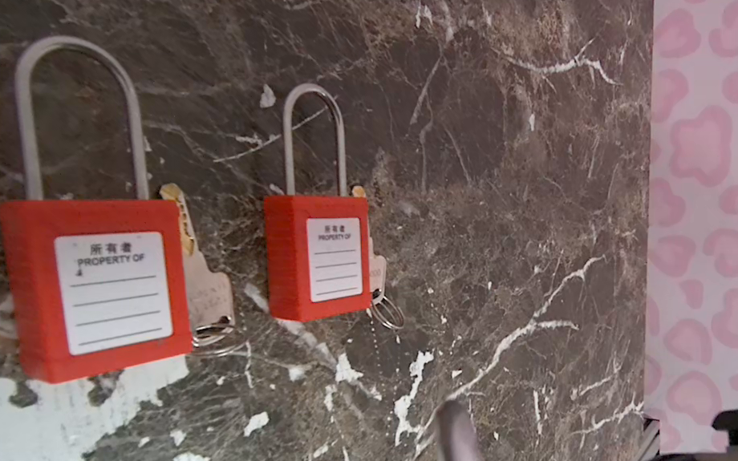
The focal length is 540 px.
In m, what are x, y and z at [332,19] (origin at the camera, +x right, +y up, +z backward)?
(-0.012, 0.083, -0.256)

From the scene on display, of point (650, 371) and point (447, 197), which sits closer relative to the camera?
point (447, 197)

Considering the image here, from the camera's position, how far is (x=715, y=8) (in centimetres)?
59.9

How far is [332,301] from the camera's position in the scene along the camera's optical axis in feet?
0.742

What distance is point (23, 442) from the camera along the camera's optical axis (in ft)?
0.573

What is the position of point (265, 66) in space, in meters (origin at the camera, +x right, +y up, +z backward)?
(-0.036, 0.057, -0.233)

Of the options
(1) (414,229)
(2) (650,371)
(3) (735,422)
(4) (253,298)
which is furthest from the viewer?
(2) (650,371)

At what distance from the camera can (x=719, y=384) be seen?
61.7 cm

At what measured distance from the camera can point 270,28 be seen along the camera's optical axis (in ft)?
0.772

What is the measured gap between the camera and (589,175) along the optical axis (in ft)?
1.510

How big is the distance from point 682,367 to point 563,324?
35.5 centimetres

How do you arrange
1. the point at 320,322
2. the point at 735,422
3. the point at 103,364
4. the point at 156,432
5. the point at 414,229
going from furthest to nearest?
the point at 414,229
the point at 320,322
the point at 156,432
the point at 103,364
the point at 735,422

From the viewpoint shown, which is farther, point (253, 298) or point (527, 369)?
point (527, 369)

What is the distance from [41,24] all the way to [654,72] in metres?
0.666

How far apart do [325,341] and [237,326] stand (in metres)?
0.044

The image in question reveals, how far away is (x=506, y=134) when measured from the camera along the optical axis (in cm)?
35.9

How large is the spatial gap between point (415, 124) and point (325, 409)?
0.142 m

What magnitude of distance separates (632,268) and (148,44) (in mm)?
514

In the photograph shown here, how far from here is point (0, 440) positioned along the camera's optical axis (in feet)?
0.562

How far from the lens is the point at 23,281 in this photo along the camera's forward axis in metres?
0.164

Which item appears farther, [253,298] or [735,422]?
[253,298]

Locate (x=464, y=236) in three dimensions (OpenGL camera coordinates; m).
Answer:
(0.059, -0.004, -0.326)

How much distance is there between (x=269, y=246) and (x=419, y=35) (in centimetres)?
13.8
